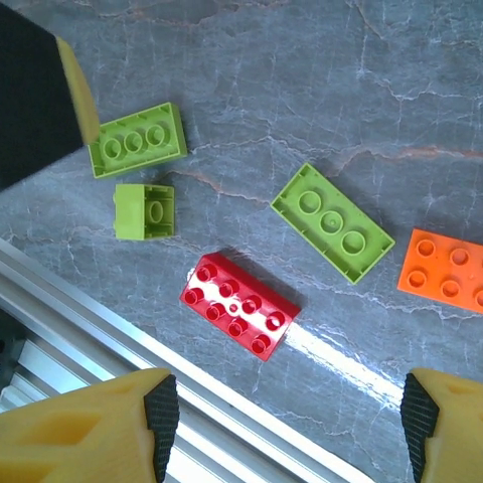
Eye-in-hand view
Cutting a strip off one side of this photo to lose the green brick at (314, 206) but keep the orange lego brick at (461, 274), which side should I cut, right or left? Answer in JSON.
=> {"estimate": "left"}
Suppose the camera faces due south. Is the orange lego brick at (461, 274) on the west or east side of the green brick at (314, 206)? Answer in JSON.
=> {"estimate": "west"}
